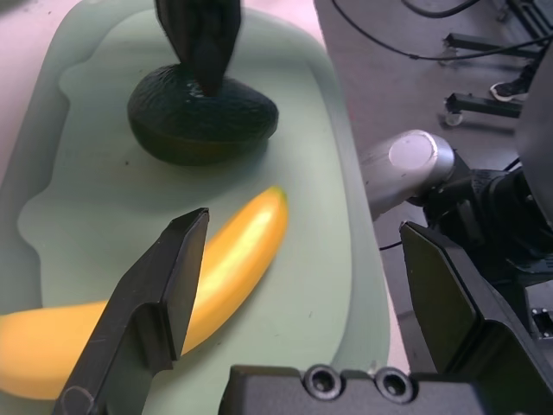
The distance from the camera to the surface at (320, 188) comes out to 23.1 cm.
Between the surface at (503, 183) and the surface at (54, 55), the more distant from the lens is the surface at (503, 183).
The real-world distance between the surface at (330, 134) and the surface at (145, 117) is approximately 13.6 cm.
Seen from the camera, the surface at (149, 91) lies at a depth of 17.2 cm.
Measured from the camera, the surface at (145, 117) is 17.2 cm away.
